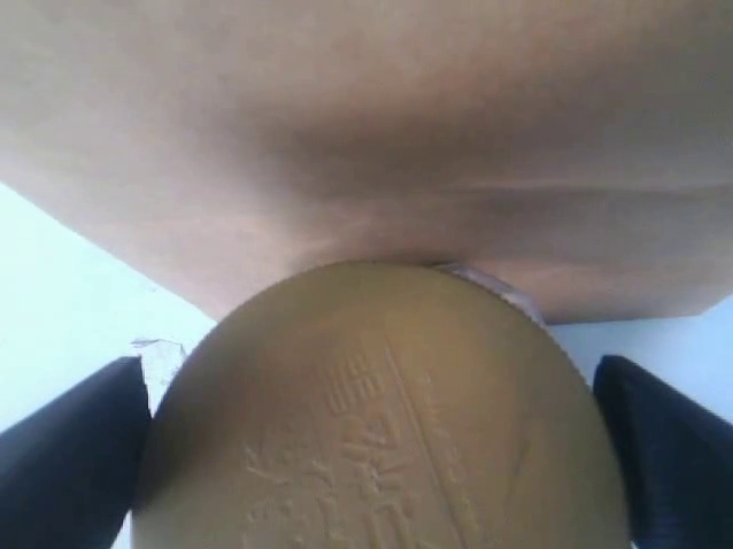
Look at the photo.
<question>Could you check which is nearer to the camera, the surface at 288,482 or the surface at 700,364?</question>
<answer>Pretty sure it's the surface at 288,482.</answer>
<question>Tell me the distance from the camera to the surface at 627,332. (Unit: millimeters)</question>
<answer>Somewhere near 236mm.</answer>
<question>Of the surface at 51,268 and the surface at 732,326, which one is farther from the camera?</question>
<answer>The surface at 51,268 sits farther back.</answer>
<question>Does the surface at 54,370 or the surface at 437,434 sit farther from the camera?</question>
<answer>I'd go with the surface at 54,370.</answer>
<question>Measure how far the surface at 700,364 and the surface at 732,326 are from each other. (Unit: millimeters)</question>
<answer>It comes to 21mm.</answer>
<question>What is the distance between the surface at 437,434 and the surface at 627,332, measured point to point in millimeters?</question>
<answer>Close to 181mm.</answer>
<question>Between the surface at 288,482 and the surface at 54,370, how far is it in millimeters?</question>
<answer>252mm</answer>
